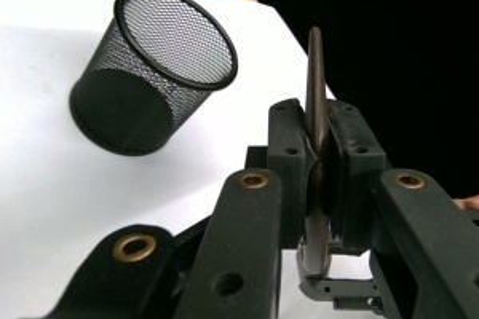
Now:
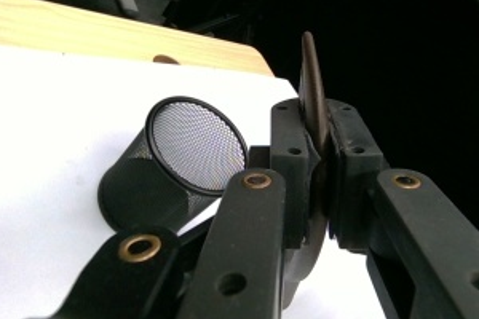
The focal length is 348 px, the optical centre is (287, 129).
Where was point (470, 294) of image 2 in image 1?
on the gripper
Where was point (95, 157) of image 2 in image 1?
[63, 65]
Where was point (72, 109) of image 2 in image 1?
[31, 13]
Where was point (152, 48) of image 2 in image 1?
out of view
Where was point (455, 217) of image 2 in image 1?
on the gripper
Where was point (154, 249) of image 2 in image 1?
on the gripper
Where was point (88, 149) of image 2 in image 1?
[54, 56]
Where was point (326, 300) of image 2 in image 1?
hidden
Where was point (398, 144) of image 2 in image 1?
[389, 84]
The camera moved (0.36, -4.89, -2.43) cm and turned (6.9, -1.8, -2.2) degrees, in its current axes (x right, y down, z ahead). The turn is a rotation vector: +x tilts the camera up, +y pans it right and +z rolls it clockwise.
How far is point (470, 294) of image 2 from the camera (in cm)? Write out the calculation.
Match in image 1: it moves with the camera, so can't triangulate
Estimated depth ≈ 4.8 cm
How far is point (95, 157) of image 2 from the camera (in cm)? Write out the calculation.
Match in image 1: (63, 65)
Lens distortion: small
Corrected for the turn = (63, 65) rotated by (-6.9, 1.8, 2.2) degrees = (83, 100)
Parallax in y = 100 - 157 = -57 px
Pixels from centre = 100 - 129 = -29 px
Depth = (focal length × move down - pixels from centre × move ahead) / parallax = (348 × (-4.89) - (-29) × (-2.43)) / (-57) = (-1701.72 - 70.47) / (-57) = -1772.19 / (-57) = 31.1 cm
